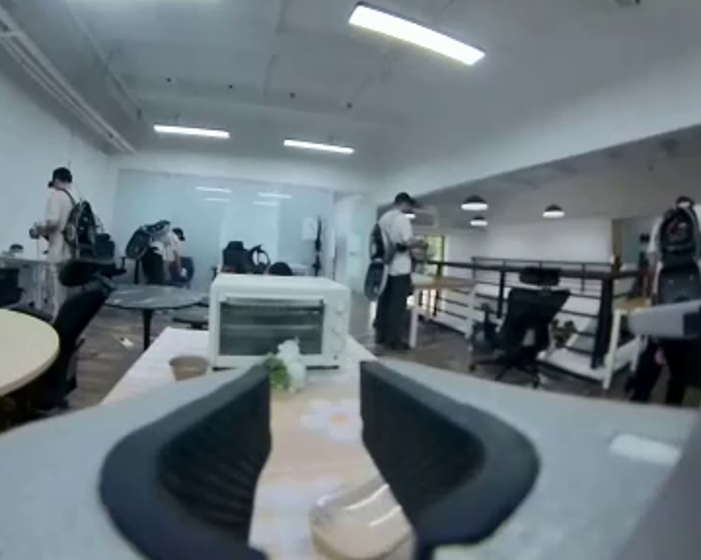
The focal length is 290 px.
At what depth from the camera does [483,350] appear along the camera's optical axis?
132.39 inches

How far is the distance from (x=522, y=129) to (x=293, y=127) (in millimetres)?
4095

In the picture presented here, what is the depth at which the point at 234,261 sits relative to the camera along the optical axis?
15.850ft

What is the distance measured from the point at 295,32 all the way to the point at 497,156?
3001 millimetres

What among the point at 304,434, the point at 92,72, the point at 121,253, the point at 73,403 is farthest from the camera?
the point at 121,253

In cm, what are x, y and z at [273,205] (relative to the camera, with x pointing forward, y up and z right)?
(530.8, 140.6, -144.7)

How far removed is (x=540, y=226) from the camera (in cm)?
727.9

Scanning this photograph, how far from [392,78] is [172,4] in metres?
3.171

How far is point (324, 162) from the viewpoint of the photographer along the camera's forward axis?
5.548m

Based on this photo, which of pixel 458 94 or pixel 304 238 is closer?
pixel 458 94

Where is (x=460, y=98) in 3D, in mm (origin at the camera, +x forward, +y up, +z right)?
(3930, 2722, 1794)

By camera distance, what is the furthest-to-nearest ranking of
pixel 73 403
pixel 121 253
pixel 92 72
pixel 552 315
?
1. pixel 121 253
2. pixel 92 72
3. pixel 552 315
4. pixel 73 403

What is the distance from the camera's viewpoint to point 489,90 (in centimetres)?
340.3

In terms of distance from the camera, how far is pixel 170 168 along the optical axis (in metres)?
4.522

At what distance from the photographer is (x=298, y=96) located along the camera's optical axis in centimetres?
426.8

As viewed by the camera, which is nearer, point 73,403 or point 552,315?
point 73,403

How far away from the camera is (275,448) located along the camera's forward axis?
0.544 metres

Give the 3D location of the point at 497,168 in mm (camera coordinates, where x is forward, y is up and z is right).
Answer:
(3479, 1365, 1932)

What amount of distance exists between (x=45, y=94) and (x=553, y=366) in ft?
21.818

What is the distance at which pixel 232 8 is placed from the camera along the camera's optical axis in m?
2.158

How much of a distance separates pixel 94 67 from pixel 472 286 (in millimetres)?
6257

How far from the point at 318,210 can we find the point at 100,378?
15.027 ft

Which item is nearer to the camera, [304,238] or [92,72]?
[92,72]
